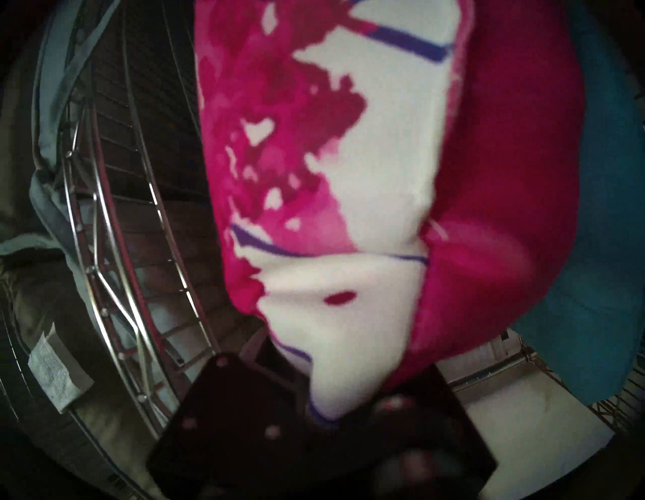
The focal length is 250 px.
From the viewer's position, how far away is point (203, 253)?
0.599 feet

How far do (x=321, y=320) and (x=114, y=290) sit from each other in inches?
3.77

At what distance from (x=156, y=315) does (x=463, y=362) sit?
0.65 m

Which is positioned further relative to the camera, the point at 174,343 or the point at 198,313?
the point at 198,313

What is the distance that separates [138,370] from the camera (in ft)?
0.31

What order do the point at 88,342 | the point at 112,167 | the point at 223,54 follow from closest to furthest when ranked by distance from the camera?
1. the point at 223,54
2. the point at 112,167
3. the point at 88,342

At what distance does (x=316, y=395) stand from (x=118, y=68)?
0.810ft

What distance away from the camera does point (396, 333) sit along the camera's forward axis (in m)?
0.06

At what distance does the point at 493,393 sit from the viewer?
0.54 meters

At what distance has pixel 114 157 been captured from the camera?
12.9 cm

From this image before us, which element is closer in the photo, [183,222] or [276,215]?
[276,215]

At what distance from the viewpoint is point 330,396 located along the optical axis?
0.06 m

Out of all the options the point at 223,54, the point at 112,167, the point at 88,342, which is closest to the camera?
the point at 223,54

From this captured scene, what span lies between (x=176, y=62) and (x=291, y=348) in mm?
351

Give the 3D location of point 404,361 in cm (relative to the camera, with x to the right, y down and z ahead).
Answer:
(2.1, 2.8, 5.8)

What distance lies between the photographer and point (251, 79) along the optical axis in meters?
0.05

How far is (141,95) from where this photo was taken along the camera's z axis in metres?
0.17

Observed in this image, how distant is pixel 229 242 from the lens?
0.06m

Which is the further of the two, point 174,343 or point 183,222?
point 183,222

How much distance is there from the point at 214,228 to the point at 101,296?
0.13 meters

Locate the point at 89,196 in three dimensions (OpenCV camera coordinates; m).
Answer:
(-0.109, -0.024, 0.097)

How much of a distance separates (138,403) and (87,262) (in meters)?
0.07

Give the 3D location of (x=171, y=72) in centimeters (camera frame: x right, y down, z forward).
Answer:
(-17.2, -20.3, 24.2)
